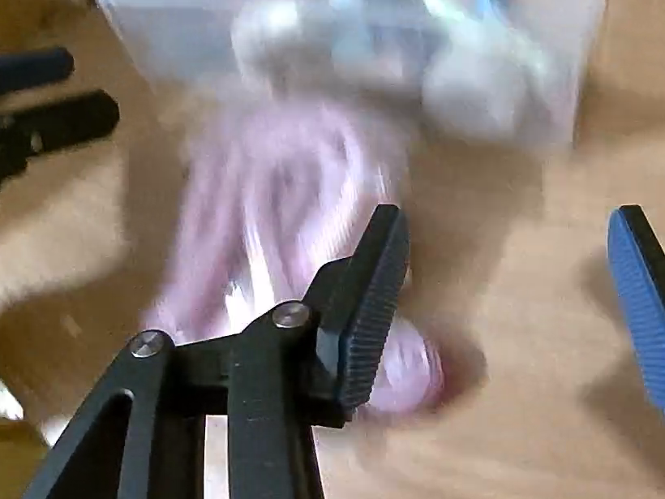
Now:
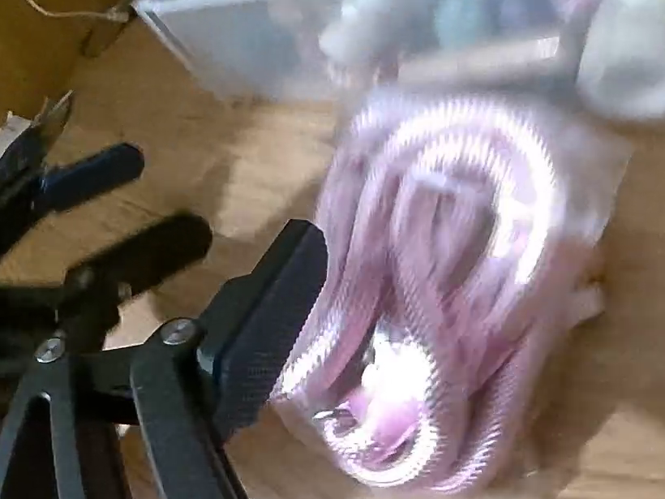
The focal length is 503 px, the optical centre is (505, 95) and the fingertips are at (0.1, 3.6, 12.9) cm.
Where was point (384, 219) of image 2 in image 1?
[238, 193]
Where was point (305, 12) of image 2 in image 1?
[229, 21]
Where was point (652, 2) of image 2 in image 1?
[489, 45]
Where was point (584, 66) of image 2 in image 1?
[427, 91]
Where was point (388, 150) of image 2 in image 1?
[249, 138]
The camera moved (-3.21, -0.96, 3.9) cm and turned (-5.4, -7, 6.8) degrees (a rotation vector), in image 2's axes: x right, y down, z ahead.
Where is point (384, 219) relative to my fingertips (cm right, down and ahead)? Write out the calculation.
Same point in image 1: (238, 193)
Lens distortion: too large to triangulate
Depth ≈ 13.2 cm
Right of the camera ≈ -3.3 cm
Down from the camera ≈ 3.4 cm
Offset = (right, down, depth) - fingertips = (-3.3, 3.4, 13.2) - (0.1, 3.6, 12.9) = (-3.4, -0.2, 0.3) cm
Between the fingers? maybe
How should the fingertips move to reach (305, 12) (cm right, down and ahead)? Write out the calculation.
Same point in image 1: (229, 21)
Lens distortion: too large to triangulate
Depth ≈ 16.3 cm
Right of the camera ≈ -7.0 cm
Down from the camera ≈ -2.9 cm
Offset = (right, down, depth) - fingertips = (-7.0, -2.9, 16.3) - (0.1, 3.6, 12.9) = (-7.1, -6.5, 3.4) cm
Between the fingers? no
